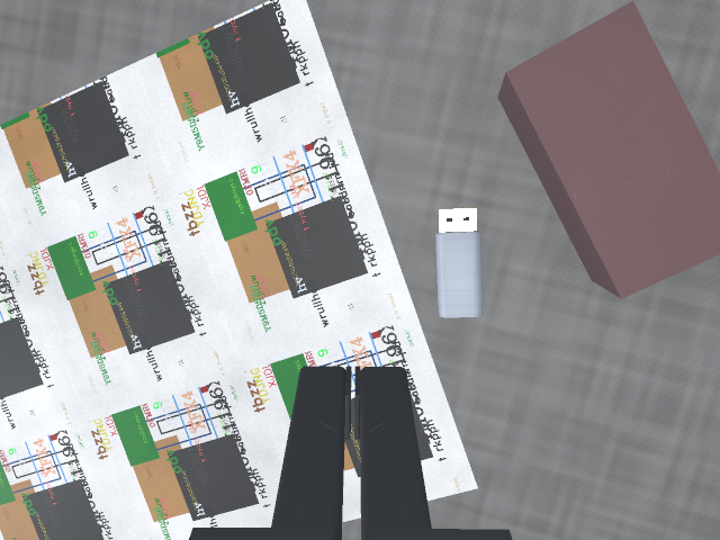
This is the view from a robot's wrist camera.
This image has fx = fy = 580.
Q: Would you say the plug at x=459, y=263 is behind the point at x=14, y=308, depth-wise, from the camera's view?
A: nope
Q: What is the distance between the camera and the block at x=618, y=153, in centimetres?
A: 17.1 centimetres
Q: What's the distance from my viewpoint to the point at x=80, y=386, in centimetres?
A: 26.0 centimetres
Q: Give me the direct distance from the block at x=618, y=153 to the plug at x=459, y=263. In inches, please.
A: 2.7 inches
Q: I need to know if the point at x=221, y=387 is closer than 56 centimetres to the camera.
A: yep
